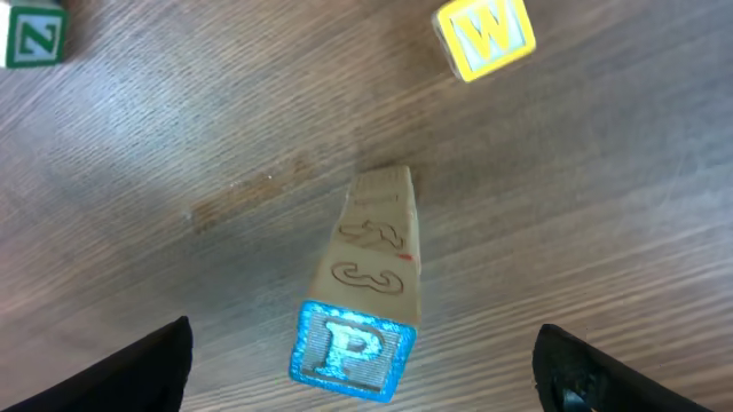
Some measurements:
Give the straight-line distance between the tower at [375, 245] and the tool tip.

0.037 metres.

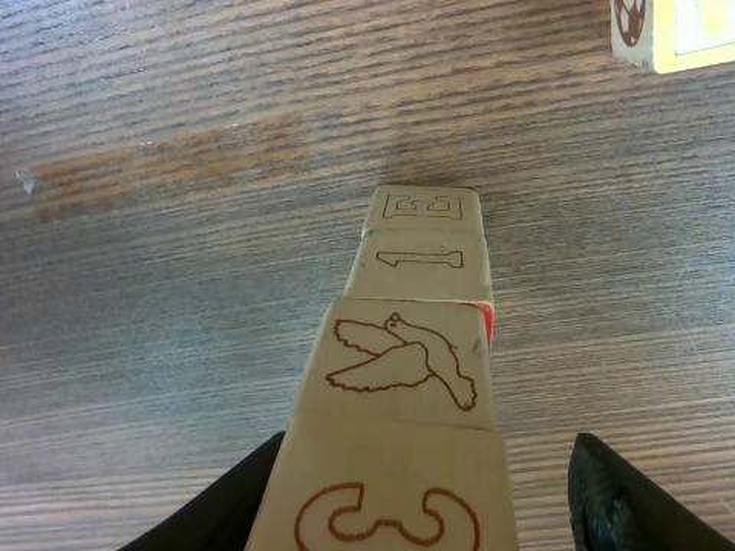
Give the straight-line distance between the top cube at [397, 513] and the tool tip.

0.038 metres.

